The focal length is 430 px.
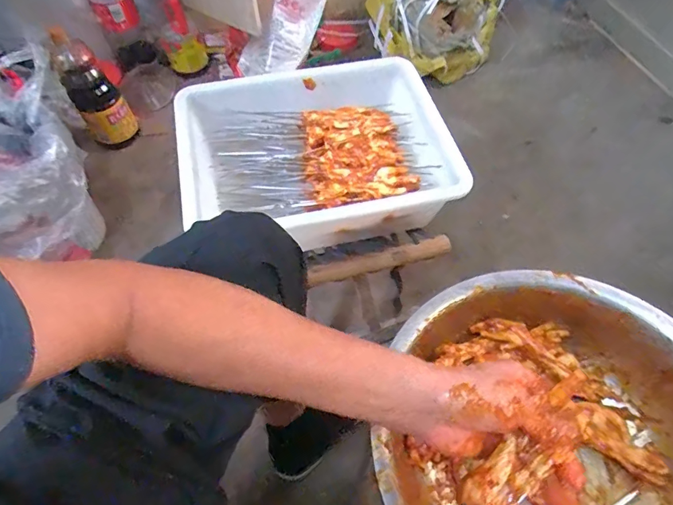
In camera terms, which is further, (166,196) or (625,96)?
(625,96)

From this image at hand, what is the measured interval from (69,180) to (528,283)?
0.746 meters

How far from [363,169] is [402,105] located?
0.142 metres

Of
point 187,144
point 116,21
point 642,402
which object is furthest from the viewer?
point 116,21

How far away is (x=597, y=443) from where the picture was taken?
46.4cm

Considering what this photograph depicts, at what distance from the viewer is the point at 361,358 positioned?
311 mm

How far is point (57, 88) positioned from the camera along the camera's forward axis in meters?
1.031

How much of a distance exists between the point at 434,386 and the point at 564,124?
3.413 feet

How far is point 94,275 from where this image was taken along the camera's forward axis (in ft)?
0.887

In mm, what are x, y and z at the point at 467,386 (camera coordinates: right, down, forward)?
(93, 95, 305)

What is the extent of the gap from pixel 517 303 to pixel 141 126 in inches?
39.34

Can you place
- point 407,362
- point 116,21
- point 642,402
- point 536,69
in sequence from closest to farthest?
point 407,362 → point 642,402 → point 116,21 → point 536,69

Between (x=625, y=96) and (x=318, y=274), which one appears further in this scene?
(x=625, y=96)

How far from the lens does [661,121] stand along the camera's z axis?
3.548 feet

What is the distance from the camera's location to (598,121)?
110.1 cm

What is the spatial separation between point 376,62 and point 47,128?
1.916 feet

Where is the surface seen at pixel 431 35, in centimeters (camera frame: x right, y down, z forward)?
(24.6, -56.0, 111.0)

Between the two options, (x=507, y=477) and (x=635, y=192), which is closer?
(x=507, y=477)

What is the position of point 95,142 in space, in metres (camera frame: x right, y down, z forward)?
(-0.590, -0.269, 1.052)

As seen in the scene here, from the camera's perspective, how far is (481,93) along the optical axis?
1.155 metres

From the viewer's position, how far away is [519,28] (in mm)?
1295

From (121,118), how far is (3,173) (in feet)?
1.255

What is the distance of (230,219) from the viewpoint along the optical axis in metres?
0.389
